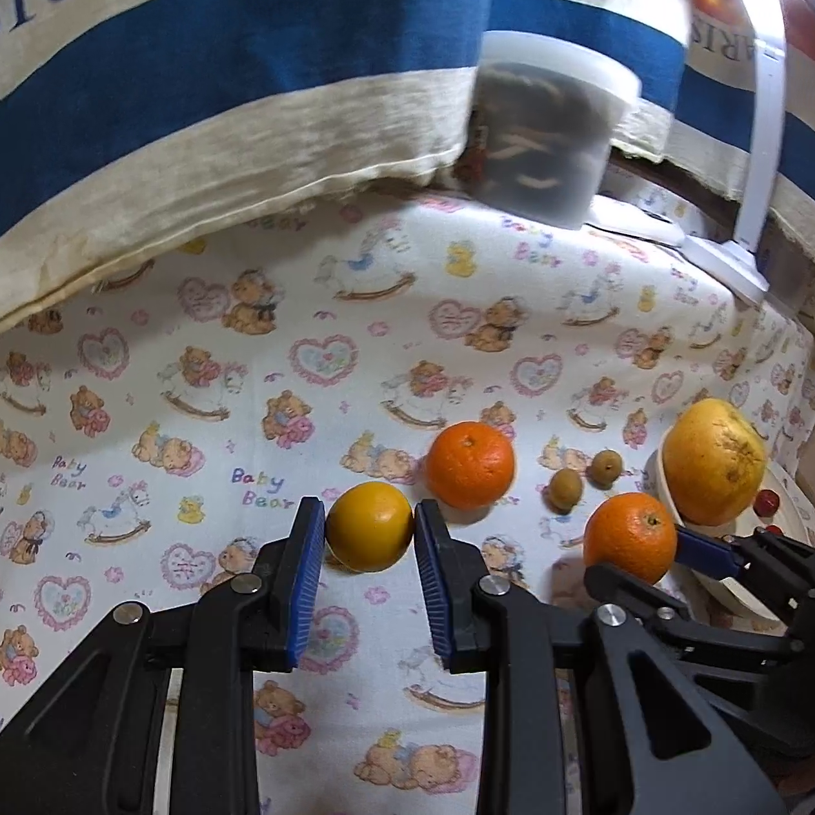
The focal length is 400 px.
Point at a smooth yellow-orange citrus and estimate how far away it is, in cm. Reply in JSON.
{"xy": [372, 519], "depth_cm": 11.1}
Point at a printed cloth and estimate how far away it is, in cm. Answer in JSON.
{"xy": [99, 455], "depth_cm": 21.2}
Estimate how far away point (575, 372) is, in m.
0.234
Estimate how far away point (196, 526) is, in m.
0.189
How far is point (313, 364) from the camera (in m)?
0.218
